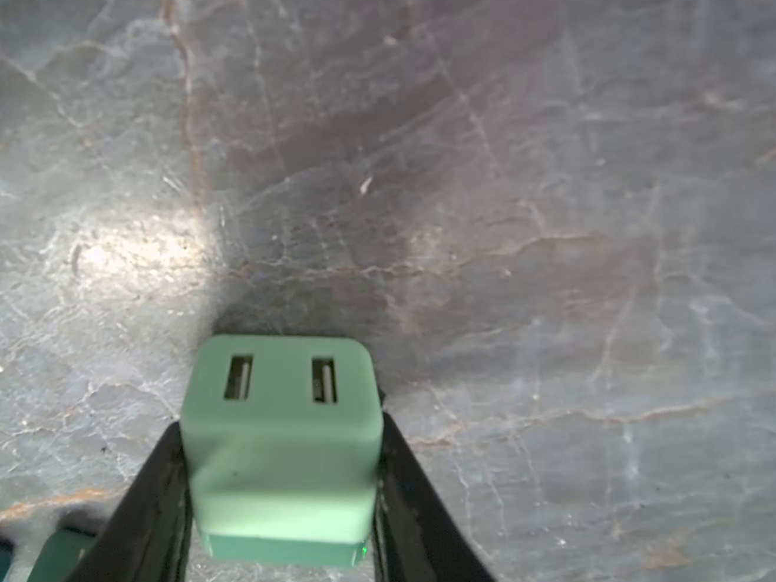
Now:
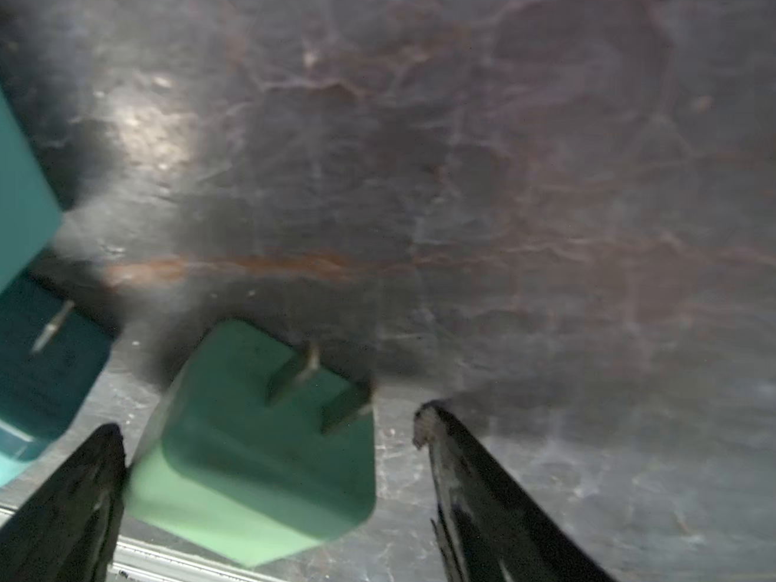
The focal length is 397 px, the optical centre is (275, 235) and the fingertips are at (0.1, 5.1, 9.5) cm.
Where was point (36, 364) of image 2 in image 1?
out of view
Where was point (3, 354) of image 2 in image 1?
out of view
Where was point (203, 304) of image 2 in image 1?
[48, 522]
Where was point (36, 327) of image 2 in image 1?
out of view
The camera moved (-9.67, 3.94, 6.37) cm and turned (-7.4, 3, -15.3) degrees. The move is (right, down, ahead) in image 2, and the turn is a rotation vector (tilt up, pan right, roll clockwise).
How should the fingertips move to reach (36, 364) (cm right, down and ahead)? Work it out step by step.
In image 1: out of view, so can't triangulate
Estimated depth ≈ 8.1 cm
Right of the camera = (x - centre x) * depth / focal length = (36 - 275) * 8.1 / 397 = -4.9 cm
Down from the camera = (y - centre y) * depth / focal length = (364 - 235) * 8.1 / 397 = 2.6 cm
Offset = (right, down, depth) - fingertips = (-4.9, 2.6, 8.1) - (0.1, 5.1, 9.5) = (-5.0, -2.5, -1.4) cm
If I closed now, would that point be between the fingertips? no
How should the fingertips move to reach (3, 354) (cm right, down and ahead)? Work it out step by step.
In image 1: out of view, so can't triangulate
Estimated depth ≈ 7.8 cm
Right of the camera = (x - centre x) * depth / focal length = (3 - 275) * 7.8 / 397 = -5.3 cm
Down from the camera = (y - centre y) * depth / focal length = (354 - 235) * 7.8 / 397 = 2.3 cm
Offset = (right, down, depth) - fingertips = (-5.3, 2.3, 7.8) - (0.1, 5.1, 9.5) = (-5.4, -2.8, -1.7) cm
If I closed now, would that point be between the fingertips? no
